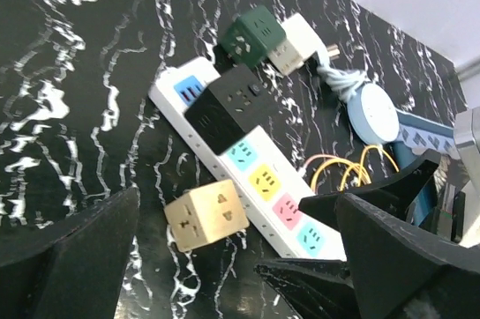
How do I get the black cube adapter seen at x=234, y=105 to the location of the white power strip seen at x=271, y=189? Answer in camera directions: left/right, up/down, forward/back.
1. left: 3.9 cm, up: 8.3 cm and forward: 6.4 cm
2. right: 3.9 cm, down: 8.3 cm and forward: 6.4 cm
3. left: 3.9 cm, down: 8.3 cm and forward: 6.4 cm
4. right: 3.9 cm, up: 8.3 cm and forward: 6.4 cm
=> 2
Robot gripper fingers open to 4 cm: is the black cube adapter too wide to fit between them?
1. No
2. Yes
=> 2
